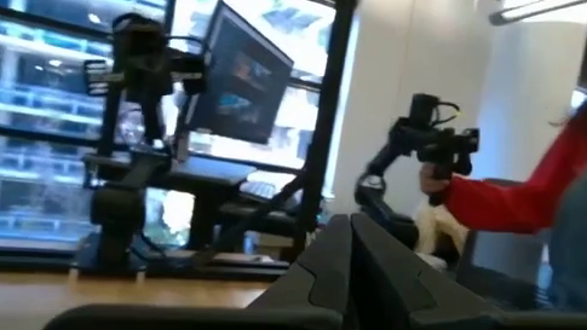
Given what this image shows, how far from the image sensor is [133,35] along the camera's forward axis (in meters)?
0.64

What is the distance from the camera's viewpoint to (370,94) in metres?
2.99

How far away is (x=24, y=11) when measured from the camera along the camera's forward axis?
260.0 cm

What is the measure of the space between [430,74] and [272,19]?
1.30 metres

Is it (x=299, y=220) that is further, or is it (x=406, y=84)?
(x=406, y=84)

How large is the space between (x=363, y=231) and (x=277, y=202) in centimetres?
72.7

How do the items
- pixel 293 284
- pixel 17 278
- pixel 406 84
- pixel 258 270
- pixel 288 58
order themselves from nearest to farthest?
pixel 293 284 → pixel 17 278 → pixel 258 270 → pixel 288 58 → pixel 406 84

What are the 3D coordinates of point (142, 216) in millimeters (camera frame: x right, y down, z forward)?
(-269, 93, 708)

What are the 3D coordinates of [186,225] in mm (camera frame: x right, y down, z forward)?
(-298, 170, 1115)

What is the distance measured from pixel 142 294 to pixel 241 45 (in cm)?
87.2

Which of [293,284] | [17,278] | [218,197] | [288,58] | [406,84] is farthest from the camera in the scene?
[406,84]

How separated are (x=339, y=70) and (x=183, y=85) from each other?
13.14 inches

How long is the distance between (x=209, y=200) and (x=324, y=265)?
1.12m

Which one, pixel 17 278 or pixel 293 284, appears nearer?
pixel 293 284

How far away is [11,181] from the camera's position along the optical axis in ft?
8.70

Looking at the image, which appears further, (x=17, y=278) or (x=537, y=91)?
(x=537, y=91)

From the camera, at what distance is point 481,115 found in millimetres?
3190

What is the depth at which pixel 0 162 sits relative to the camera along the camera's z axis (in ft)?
8.62

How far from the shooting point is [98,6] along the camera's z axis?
8.808ft

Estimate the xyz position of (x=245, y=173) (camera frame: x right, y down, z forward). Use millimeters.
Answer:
(-171, 30, 1409)

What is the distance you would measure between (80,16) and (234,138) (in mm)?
1987

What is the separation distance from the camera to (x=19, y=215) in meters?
2.67

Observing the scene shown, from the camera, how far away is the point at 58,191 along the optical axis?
8.961ft
